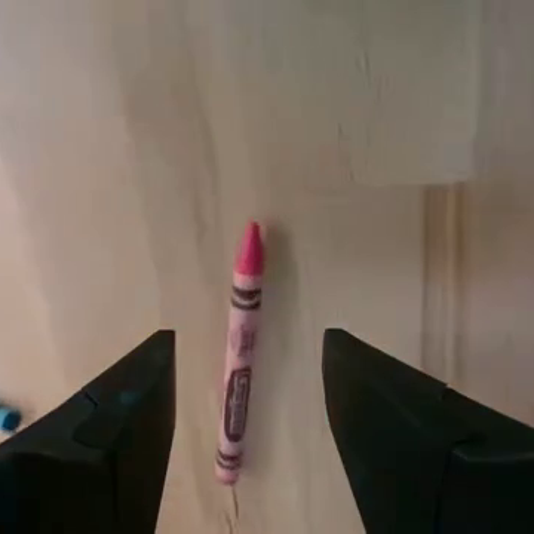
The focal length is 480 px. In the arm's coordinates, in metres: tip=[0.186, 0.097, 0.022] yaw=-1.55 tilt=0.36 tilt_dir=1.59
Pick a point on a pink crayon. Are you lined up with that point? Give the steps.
Pink crayon: pixel (238, 356)
Spot straight below the gripper: (287, 296)
Gap right in the picture ≈ -0.012 m
Gap up in the picture ≈ -0.019 m
Picture right, in the arm's axes = (cos(yaw), sin(yaw)) = (cos(-1.55), sin(-1.55)) = (0.021, -1.000)
Picture up, in the arm's axes = (-sin(yaw), cos(yaw)) = (1.000, 0.021)
Move = gap right · picture right + gap up · picture up = -0.012 · (0.021, -1.000) + (-0.019) · (1.000, 0.021) = (-0.019, 0.012) m
Goal = tip + move = (0.186, 0.097) + (-0.019, 0.012) = (0.167, 0.109) m
Length of the move = √((-0.019)² + 0.012²) = 0.022 m
Lined up (within 0.02 m)? 0.022 ≥ 0.02, so no
